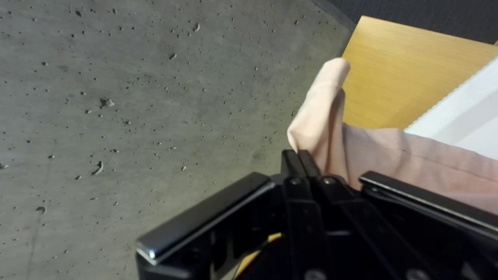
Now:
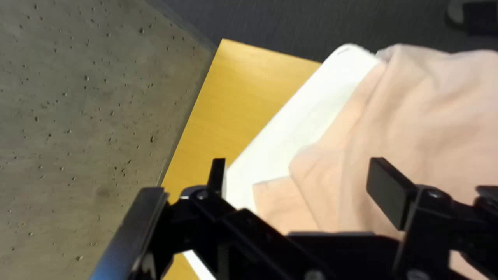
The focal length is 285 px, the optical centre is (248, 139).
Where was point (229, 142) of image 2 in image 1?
[362, 118]
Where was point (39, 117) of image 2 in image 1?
[226, 101]
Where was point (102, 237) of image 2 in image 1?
hidden
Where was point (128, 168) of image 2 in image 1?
[273, 138]
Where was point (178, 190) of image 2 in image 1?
hidden
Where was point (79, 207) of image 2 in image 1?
[241, 165]
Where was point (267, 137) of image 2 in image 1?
[422, 126]
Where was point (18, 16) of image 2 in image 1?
[222, 29]
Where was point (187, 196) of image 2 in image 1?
on the gripper
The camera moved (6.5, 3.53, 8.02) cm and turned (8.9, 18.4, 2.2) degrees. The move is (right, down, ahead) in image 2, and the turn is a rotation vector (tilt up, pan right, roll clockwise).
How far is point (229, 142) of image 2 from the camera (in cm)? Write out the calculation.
In image 1: (362, 118)
Lens distortion: small
Corrected for the turn = (362, 118) rotated by (-8.9, -18.4, -2.2) degrees = (265, 160)
Shift in x = 265 - 229 = 36 px
Pixels from centre = 265 - 248 = 17 px
Depth = (focal length × move right - pixels from centre × move ahead) / shift = (285 × 6.5 - 17 × 8.02) / 36 = (1852.5 - 136.34) / 36 = 1716.16 / 36 = 47.7 cm
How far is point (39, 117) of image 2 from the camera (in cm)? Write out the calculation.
In image 1: (226, 101)
Lens distortion: small
Corrected for the turn = (226, 101) rotated by (-8.9, -18.4, -2.2) degrees = (128, 147)
Shift in x = 128 - 39 = 89 px
Pixels from centre = 128 - 248 = -120 px
Depth = (focal length × move right - pixels from centre × move ahead) / shift = (285 × 6.5 - (-120) × 8.02) / 89 = (1852.5 - (-962.4)) / 89 = 2814.9 / 89 = 31.6 cm
